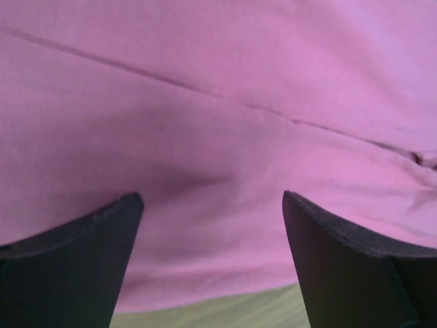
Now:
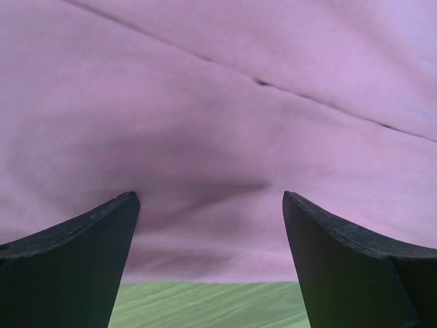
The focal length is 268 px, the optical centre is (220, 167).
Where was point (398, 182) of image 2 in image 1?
hidden
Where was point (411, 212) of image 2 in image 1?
hidden
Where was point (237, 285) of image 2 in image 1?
out of view
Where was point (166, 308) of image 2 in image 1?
out of view
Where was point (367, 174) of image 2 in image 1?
hidden
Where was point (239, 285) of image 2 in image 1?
out of view
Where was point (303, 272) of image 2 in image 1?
on the gripper
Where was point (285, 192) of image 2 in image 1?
on the gripper
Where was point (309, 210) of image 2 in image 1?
on the gripper
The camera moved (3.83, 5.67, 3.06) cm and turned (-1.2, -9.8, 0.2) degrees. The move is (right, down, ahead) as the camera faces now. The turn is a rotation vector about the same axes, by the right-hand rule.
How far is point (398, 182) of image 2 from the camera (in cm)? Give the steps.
Same point in image 1: hidden, so can't triangulate
Estimated depth ≈ 20.1 cm
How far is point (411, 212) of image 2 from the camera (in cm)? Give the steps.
Same point in image 1: hidden, so can't triangulate
Estimated depth ≈ 21.8 cm
